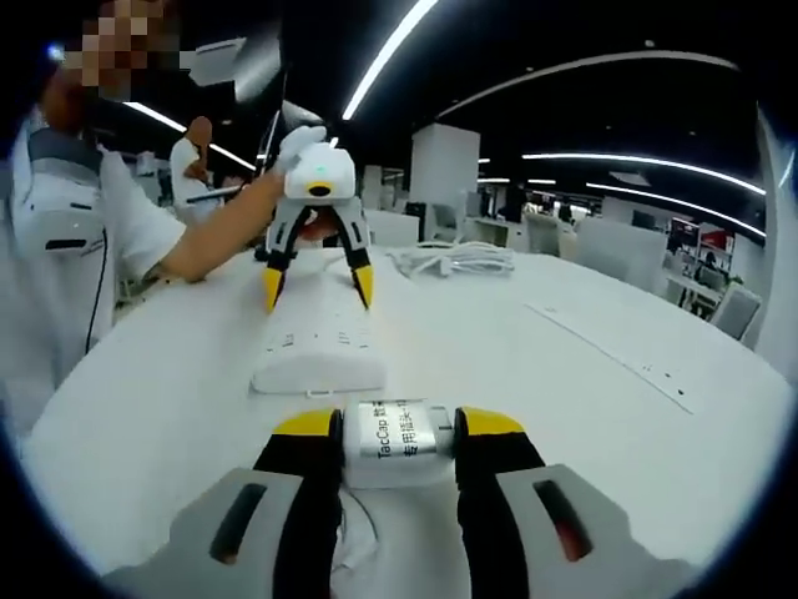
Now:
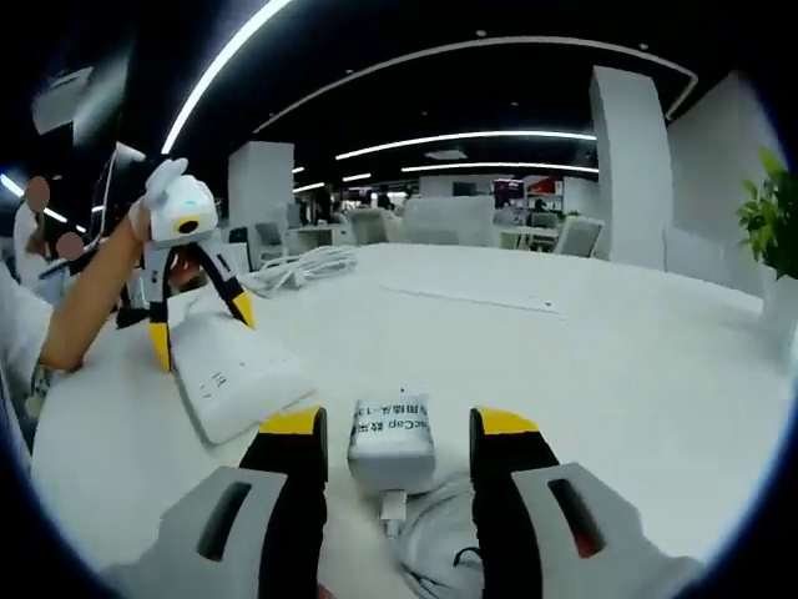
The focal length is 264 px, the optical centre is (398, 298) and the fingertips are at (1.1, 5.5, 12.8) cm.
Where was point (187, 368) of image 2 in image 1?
[274, 318]
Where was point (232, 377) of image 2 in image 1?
[299, 343]
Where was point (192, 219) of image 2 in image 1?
[323, 184]
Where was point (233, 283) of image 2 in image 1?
[361, 254]
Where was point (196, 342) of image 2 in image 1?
[300, 298]
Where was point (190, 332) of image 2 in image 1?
[301, 287]
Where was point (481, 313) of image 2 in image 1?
[607, 373]
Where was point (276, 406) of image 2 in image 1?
[325, 385]
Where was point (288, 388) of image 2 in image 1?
[339, 373]
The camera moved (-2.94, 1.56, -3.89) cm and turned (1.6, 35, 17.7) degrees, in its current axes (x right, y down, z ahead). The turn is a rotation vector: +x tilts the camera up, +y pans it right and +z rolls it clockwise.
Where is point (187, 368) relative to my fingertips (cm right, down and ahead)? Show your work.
In image 1: (274, 318)
Lens distortion: too large to triangulate
Depth by eye ~ 15.5 cm
Right of the camera ~ -16.8 cm
Down from the camera ~ 5.6 cm
From the fingertips = (right, down, depth) - fingertips = (-16.8, 5.6, 15.5) - (1.1, 5.5, 12.8) = (-17.9, 0.1, 2.7) cm
Is that point where the fingertips would close? no
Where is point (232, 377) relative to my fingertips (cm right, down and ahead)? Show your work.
In image 1: (299, 343)
Lens distortion: too large to triangulate
Depth by eye ~ 14.3 cm
Right of the camera ~ -10.9 cm
Down from the camera ~ 5.2 cm
From the fingertips = (right, down, depth) - fingertips = (-10.9, 5.2, 14.3) - (1.1, 5.5, 12.8) = (-12.0, -0.3, 1.5) cm
Is that point where the fingertips would close? no
